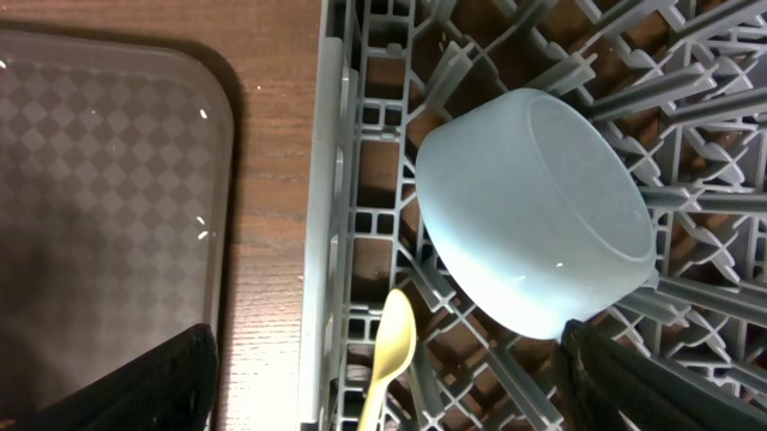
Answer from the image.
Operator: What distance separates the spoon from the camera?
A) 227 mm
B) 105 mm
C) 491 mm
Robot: A
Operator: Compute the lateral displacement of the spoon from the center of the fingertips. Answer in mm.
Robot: right by 9 mm
